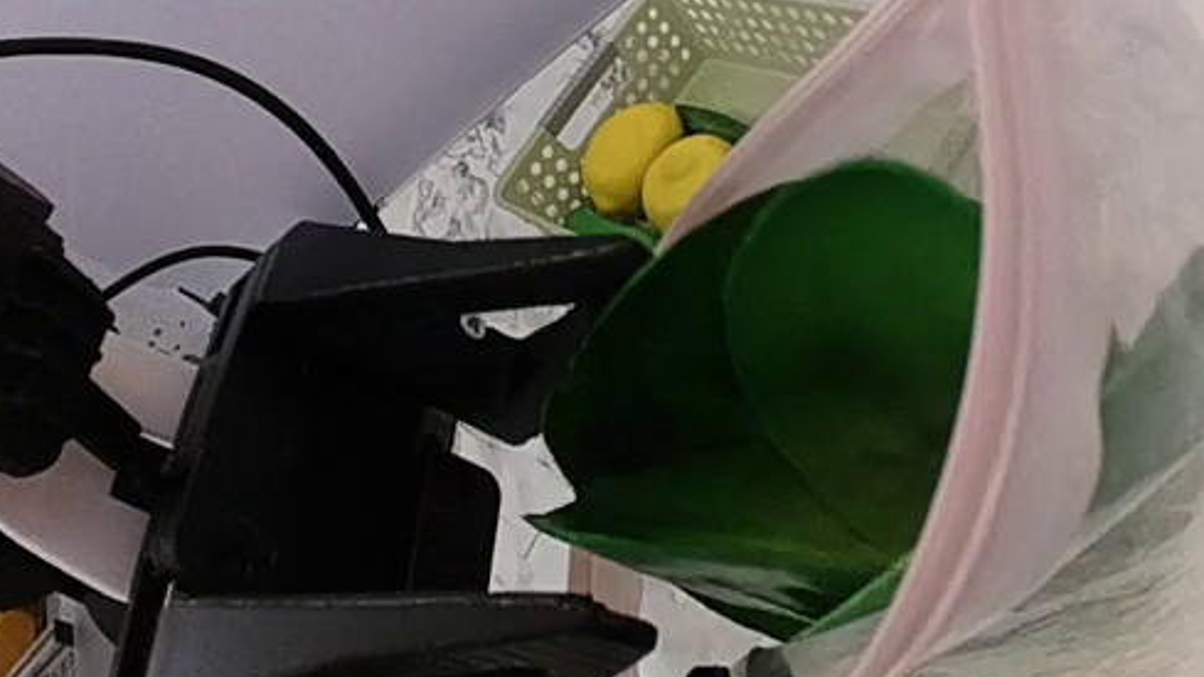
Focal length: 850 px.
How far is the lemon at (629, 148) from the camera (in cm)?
59.8
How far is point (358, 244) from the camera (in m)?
0.144
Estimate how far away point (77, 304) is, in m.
0.123
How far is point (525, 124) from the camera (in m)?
0.742
